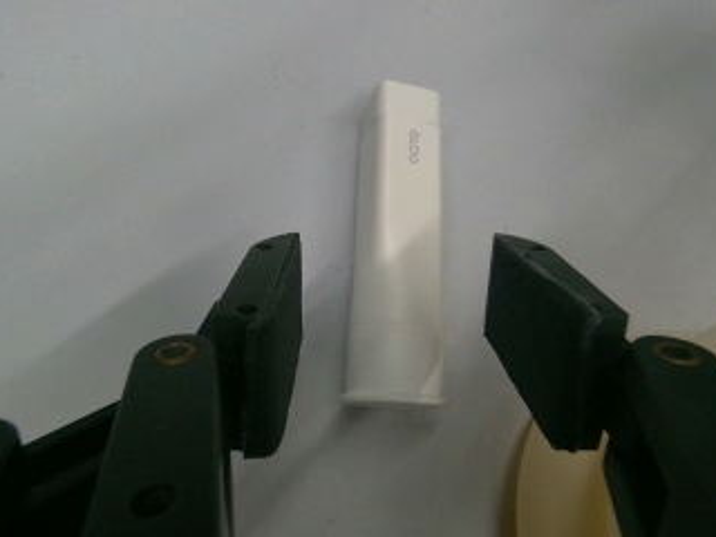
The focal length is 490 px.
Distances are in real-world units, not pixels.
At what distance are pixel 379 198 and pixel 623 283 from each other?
0.319 ft

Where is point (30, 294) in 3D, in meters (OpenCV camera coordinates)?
(-0.078, 0.006, 0.116)

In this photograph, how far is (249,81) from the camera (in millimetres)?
147

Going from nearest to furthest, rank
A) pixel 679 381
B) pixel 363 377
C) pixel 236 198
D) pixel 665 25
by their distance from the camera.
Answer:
pixel 679 381
pixel 363 377
pixel 236 198
pixel 665 25

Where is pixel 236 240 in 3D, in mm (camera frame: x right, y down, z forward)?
(-33, -8, 133)

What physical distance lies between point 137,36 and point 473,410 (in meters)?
0.14

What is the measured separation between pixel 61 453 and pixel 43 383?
5.8 cm

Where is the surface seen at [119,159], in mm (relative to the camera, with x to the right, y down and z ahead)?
(-64, -29, 130)

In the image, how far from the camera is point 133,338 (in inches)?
4.71

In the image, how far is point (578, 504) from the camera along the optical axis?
97 millimetres

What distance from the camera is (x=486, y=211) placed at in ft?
0.52

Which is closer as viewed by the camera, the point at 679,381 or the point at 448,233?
the point at 679,381

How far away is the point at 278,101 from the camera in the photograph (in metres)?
0.15

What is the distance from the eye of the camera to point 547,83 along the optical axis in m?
0.18

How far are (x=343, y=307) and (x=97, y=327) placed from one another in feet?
0.20

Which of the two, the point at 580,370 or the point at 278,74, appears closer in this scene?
the point at 580,370

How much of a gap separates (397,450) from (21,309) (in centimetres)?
9.9

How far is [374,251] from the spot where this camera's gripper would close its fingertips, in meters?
0.02

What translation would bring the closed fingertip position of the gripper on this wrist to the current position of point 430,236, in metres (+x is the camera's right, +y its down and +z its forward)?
(0.008, -0.016, 0.013)

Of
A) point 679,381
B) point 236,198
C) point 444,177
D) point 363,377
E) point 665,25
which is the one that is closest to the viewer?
point 679,381

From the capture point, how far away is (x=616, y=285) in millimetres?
164

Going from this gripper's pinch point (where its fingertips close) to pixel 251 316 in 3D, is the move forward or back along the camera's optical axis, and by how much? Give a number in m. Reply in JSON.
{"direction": "back", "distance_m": 0.040}

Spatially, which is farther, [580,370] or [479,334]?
[479,334]

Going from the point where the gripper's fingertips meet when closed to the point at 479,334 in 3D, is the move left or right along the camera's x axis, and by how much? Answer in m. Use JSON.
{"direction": "right", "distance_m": 0.026}

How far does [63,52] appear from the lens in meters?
0.13

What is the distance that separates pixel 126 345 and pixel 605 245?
15.3 centimetres

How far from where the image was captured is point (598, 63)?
7.50 inches
